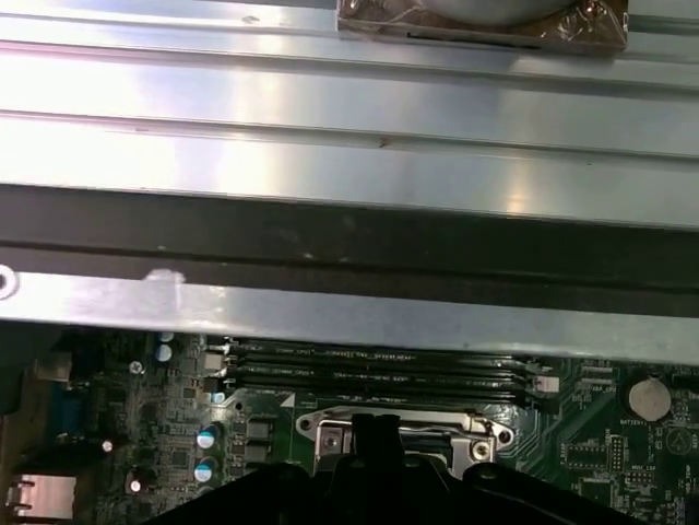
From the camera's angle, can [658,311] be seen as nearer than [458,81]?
Yes

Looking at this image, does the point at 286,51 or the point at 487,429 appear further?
the point at 286,51

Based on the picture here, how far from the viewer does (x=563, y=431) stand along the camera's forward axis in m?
0.204

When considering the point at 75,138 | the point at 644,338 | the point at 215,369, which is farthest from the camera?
the point at 75,138

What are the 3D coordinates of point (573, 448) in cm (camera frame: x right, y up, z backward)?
(10.8, -8.6, -20.4)

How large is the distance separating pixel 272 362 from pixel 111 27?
205mm

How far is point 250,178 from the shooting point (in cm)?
24.1

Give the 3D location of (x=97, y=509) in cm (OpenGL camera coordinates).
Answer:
(-11.6, -11.3, -20.0)

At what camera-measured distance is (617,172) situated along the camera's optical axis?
242mm

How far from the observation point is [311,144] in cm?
24.2

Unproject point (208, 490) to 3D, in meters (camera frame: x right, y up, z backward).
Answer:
(-0.064, -0.104, -0.200)

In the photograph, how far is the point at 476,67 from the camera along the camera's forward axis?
0.241 metres

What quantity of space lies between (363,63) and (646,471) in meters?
0.252

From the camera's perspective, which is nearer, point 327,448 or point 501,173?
point 327,448

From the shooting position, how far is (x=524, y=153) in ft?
0.796

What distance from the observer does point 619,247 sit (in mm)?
59

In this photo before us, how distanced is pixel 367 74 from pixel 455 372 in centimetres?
16.6

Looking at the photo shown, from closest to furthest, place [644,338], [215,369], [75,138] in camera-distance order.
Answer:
[644,338] < [215,369] < [75,138]

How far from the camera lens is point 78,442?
0.198 metres

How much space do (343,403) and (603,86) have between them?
0.736ft

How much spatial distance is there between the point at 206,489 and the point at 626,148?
0.282 m

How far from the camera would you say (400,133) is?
0.791ft

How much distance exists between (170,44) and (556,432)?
0.285m
